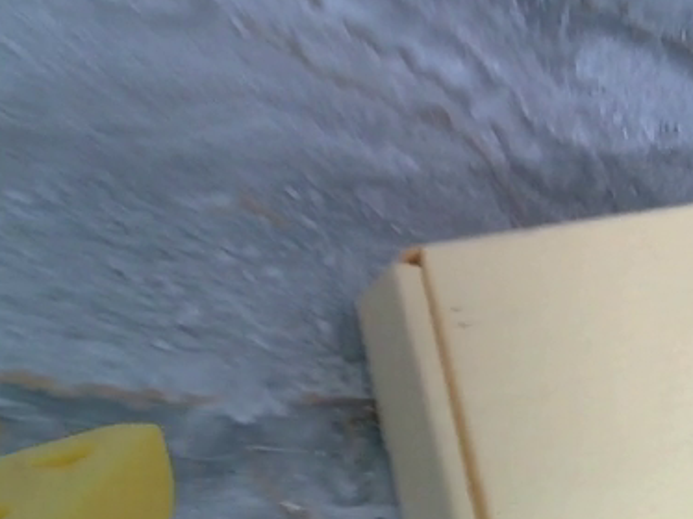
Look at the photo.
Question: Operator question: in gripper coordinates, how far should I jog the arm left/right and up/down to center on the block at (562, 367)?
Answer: 27mm right, 31mm down

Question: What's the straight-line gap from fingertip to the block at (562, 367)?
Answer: approximately 71mm

